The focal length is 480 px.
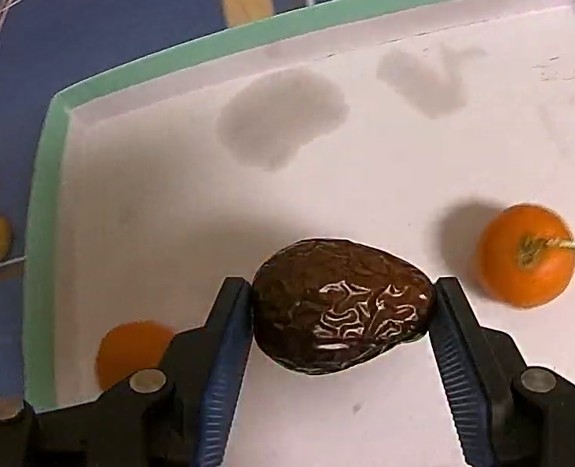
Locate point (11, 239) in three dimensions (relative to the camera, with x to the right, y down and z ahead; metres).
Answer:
(-0.156, 0.008, 0.240)

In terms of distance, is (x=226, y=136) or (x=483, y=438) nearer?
(x=483, y=438)

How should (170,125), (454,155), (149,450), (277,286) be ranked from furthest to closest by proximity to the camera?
(170,125) → (454,155) → (277,286) → (149,450)

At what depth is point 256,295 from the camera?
11.4 cm

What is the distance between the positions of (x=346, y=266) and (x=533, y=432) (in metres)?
0.055

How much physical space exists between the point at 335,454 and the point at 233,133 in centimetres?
14.4

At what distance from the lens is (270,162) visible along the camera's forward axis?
208 mm

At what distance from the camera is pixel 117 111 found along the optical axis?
236 millimetres

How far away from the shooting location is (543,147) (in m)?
0.175

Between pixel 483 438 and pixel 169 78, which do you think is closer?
pixel 483 438

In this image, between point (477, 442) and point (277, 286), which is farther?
point (277, 286)

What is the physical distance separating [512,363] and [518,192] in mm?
114

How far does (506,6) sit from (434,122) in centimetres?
7.2

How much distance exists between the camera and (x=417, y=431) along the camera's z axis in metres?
0.159

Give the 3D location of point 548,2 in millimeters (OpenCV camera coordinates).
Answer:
(126, -110, 189)

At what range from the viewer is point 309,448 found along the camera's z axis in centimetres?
16.8

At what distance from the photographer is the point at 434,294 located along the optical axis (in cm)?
10.9

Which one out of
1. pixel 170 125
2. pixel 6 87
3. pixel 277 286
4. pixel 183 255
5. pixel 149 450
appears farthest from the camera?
pixel 6 87

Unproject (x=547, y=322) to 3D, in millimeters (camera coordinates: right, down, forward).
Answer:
(93, 36, 156)

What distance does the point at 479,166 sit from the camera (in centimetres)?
18.2

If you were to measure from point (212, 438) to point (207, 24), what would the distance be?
0.222 metres

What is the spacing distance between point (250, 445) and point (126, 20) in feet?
0.793

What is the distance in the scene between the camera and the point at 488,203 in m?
0.176
